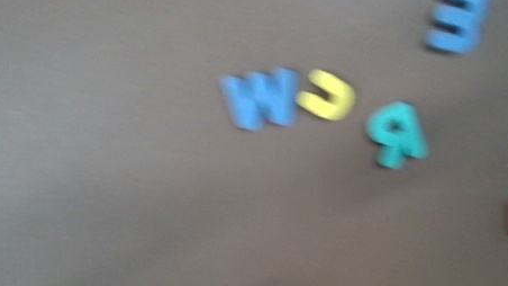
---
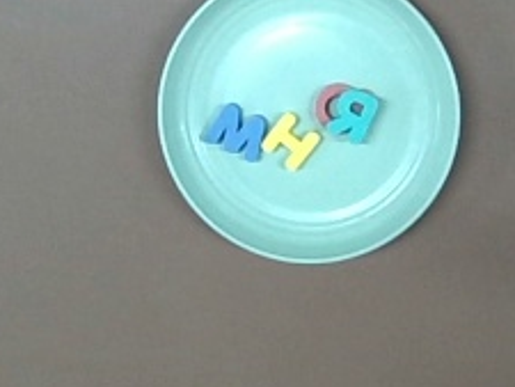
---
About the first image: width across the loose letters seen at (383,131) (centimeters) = 2.7
